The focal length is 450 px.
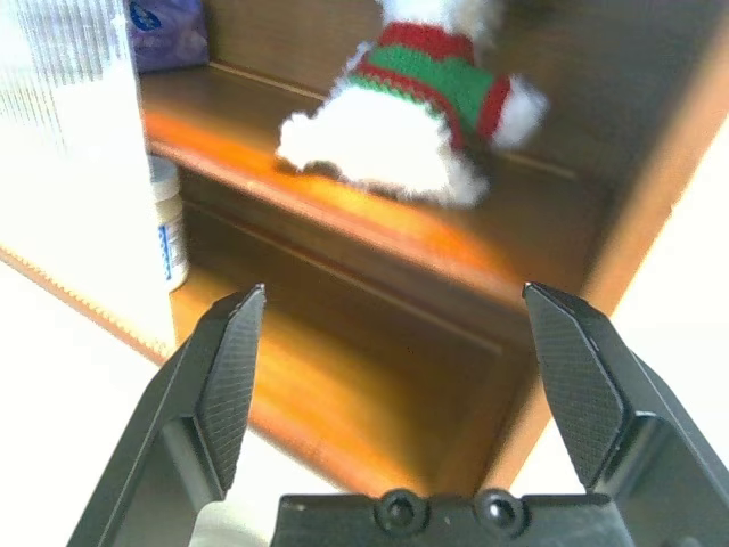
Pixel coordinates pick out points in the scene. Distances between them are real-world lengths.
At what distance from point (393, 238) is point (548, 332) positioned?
10.7 cm

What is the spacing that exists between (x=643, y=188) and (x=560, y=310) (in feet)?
0.183

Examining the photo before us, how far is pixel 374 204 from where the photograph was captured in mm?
216

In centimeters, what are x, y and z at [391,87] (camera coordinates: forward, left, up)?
(20.8, -1.5, 8.6)

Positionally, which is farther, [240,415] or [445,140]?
[445,140]

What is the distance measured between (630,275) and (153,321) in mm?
305

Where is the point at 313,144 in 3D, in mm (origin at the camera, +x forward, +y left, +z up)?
(222, 22, 64)

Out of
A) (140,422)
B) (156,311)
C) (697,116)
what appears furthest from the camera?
(156,311)

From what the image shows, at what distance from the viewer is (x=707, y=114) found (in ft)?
0.354

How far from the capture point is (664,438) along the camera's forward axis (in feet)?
0.224

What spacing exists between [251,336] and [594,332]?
0.230ft

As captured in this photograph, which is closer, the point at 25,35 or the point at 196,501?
the point at 196,501

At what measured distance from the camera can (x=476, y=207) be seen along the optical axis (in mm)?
227

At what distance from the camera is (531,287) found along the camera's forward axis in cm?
11.0

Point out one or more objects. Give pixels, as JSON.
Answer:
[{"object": "white bottle", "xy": [169, 222]}, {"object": "purple box", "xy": [166, 29]}]

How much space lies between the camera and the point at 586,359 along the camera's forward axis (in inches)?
3.24

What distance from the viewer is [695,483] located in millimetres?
63

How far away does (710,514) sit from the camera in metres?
0.065
